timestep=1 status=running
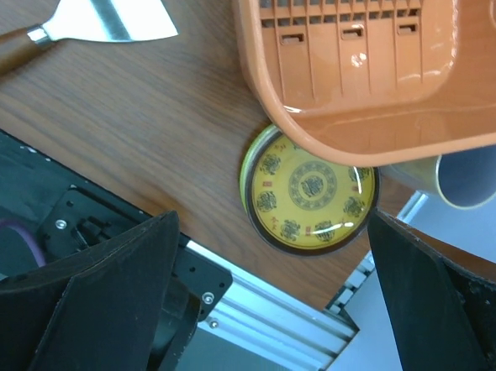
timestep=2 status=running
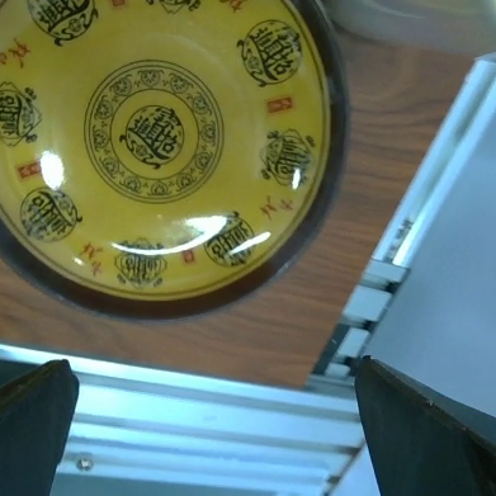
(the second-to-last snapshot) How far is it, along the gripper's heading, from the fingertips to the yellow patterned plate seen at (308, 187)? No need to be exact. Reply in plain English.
The yellow patterned plate seen at (308, 187) is 14 cm ahead.
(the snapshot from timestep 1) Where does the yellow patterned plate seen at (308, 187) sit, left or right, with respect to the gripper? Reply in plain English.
I'd say right.
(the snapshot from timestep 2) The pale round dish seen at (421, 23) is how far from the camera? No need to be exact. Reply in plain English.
The pale round dish seen at (421, 23) sits about 14 cm away.
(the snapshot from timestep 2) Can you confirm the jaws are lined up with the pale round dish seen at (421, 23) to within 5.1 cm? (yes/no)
No
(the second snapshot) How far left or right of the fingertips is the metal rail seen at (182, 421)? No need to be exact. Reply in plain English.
Probably 2 cm to the left.
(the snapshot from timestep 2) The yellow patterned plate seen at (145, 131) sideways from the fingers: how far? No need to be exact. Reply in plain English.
3 cm to the left, approximately.
